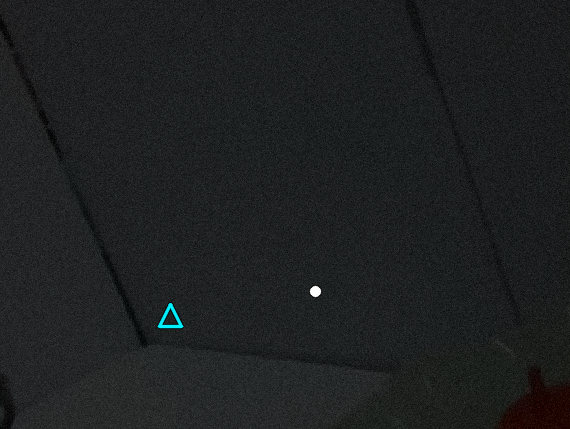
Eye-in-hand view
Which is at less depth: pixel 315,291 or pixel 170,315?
pixel 315,291
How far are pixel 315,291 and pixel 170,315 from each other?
19.0 cm
